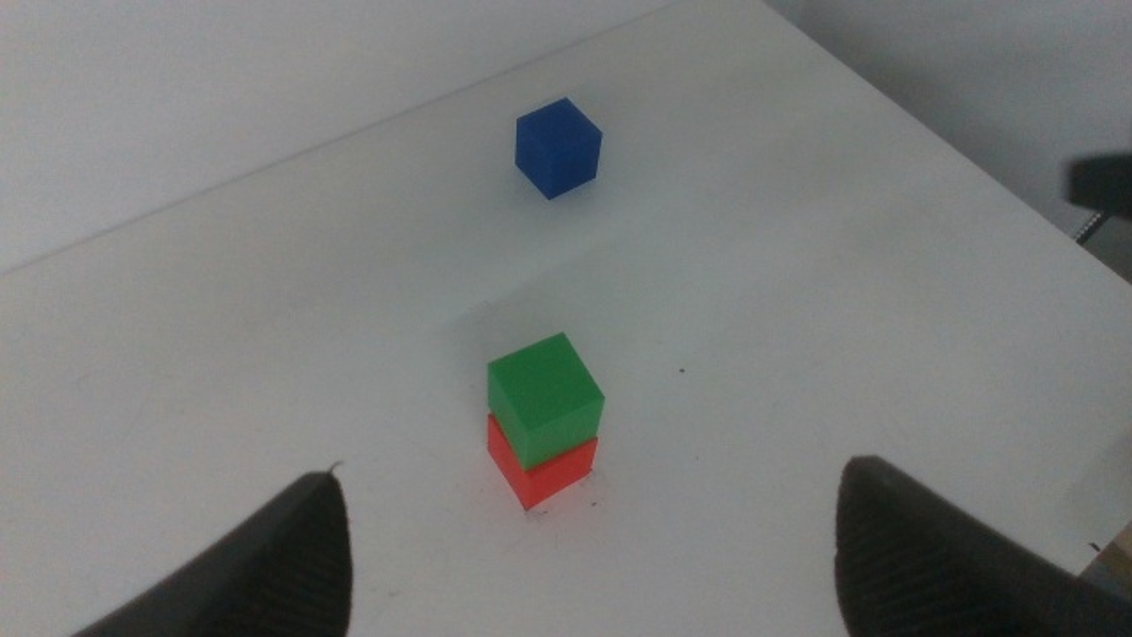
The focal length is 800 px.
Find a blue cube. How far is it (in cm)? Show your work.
Position in the image: (556, 133)
Edges: (519, 165), (597, 128)
Span in the image = sqrt((597 - 519)**2 + (165 - 128)**2) = 86 px
Actual span ~ 7.4 cm
Depth = focal length * actual span / span in the image = 800 * 7.4 / 86 = 68.8 cm
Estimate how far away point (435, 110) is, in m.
0.721
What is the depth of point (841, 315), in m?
0.611
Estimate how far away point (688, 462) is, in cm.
53.6
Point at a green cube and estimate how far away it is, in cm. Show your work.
Position in the image: (543, 395)
Edges: (521, 351), (569, 447)
Span in the image = sqrt((569 - 521)**2 + (447 - 351)**2) = 107 px
Actual span ~ 6.3 cm
Depth = focal length * actual span / span in the image = 800 * 6.3 / 107 = 47.1 cm
